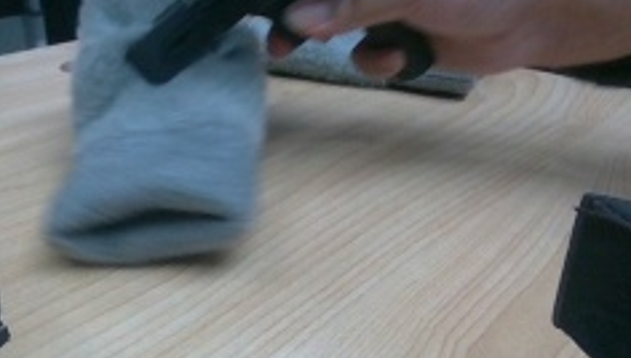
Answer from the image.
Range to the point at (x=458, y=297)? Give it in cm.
Around 22.4 centimetres.
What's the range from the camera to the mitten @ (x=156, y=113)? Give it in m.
Around 0.259 metres.
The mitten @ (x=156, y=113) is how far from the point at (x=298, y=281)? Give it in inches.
Around 4.0 inches.
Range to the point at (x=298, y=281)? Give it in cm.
Around 22.4 centimetres.
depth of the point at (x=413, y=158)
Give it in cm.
Around 33.6 centimetres.
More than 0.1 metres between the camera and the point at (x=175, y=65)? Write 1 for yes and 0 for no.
1
